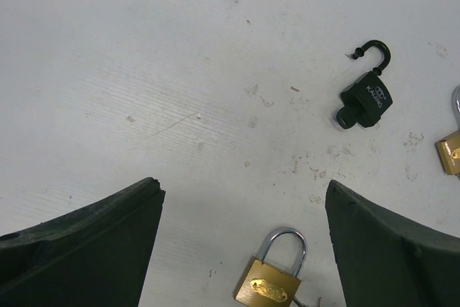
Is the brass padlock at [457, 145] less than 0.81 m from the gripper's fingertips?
Yes.
